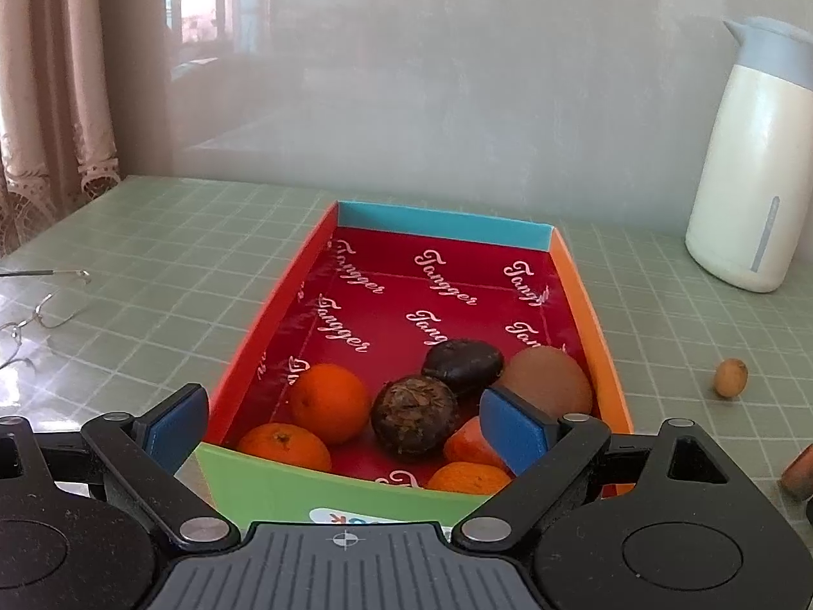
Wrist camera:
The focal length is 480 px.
More than 0.7 inches wide: is that true of the dark round fruit near (x=415, y=409)? Reply YES or NO.
Answer: YES.
farther from camera: the colourful box or the dark round fruit near (x=415, y=409)?
Answer: The colourful box.
